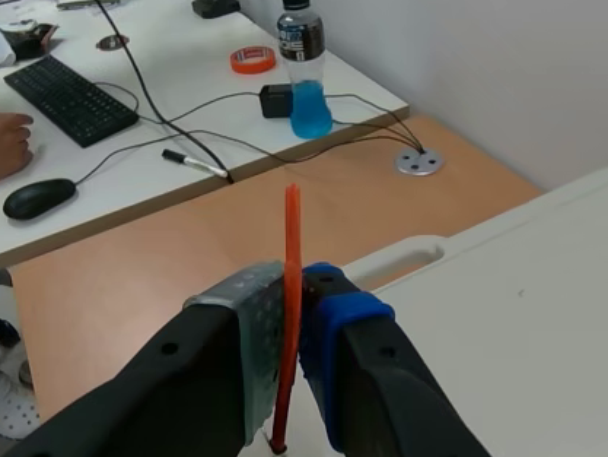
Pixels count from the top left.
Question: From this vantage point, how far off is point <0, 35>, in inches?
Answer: The depth is 53.0 in.

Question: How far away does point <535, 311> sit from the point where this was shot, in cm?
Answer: Point <535, 311> sits about 35.8 cm away.

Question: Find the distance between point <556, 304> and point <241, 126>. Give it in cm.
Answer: Somewhere around 73.1 cm.

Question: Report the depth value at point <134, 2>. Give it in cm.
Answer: 156.7 cm, roughly.

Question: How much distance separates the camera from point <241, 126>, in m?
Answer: Around 1.002 m.

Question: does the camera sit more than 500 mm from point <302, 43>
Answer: yes

